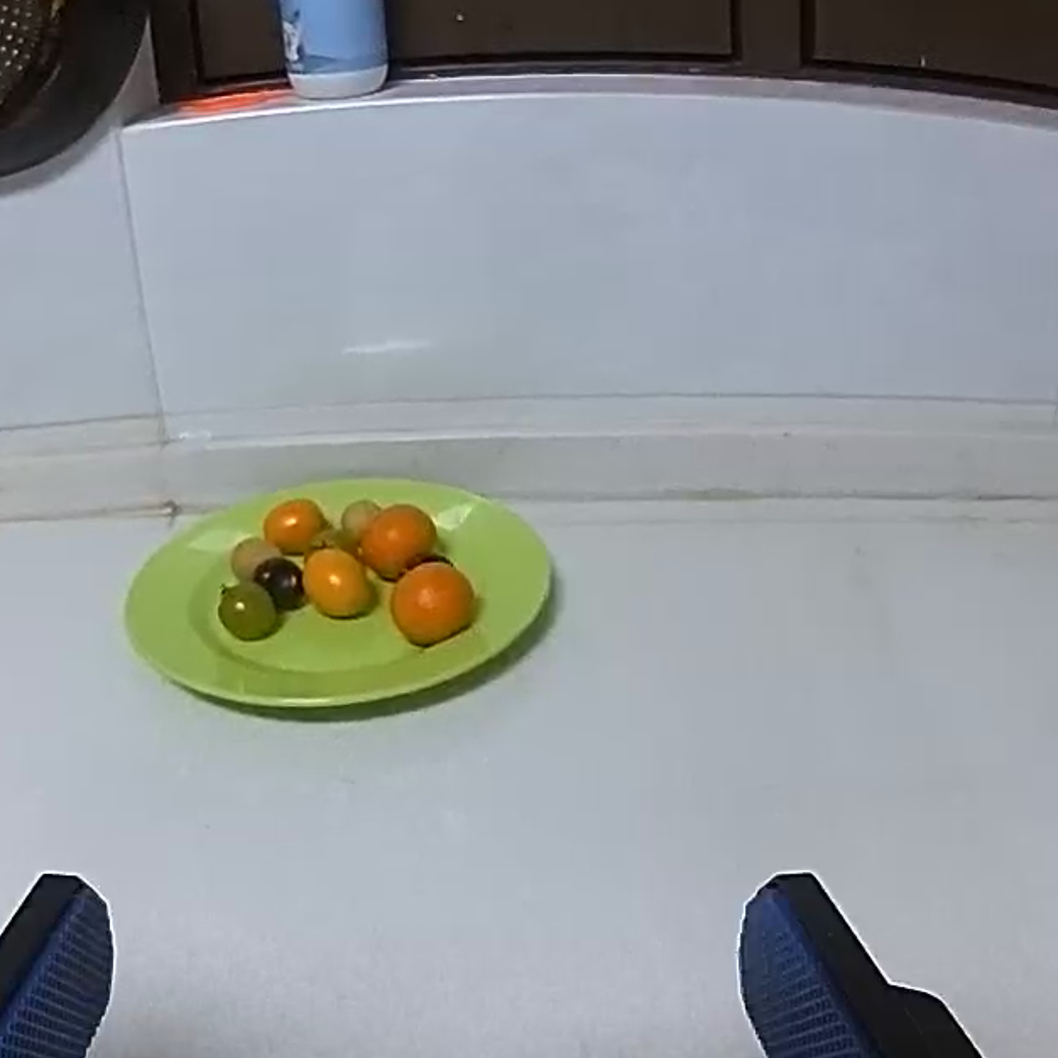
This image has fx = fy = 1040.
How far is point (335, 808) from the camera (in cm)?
41.9
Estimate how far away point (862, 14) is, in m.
0.53
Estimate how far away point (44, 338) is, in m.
0.62
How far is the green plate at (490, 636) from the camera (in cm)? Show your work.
True size ≈ 22.1 cm
Edges: (126, 631), (553, 563)
Size in pixels = √((553 - 126)² + (631 - 563)²) = 432 px
Distance from the camera = focal length × true size / size in pixels = 1040 × 22.1 / 432 = 53.2 cm
